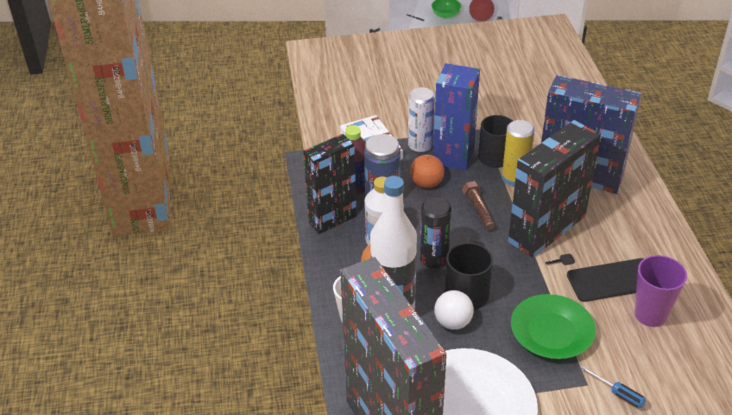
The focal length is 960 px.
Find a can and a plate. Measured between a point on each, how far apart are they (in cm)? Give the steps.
Can: pixel (421, 119), depth ≈ 195.0 cm
Plate: pixel (553, 326), depth ≈ 165.5 cm
Difference in the image plane ≈ 43.7 cm
Depth difference = 195.0 - 165.5 = 29.5 cm
Total distance = √(difference in the image plane² + depth difference²) = √(43.7² + 29.5²) = 52.7 cm
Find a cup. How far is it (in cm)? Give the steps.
Location: (653, 297)
Edge pixels: (657, 326), (663, 256)
Size in pixels = √((663 - 657)² + (326 - 256)²) = 70 px
Actual size ≈ 12.1 cm
Distance from the camera = focal length × actual size / size in pixels = 960 × 12.1 / 70 = 165.9 cm
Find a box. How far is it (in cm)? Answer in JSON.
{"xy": [388, 347], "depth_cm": 126.3}
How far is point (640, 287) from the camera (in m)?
1.613
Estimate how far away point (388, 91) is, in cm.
217.6
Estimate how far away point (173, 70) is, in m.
3.802
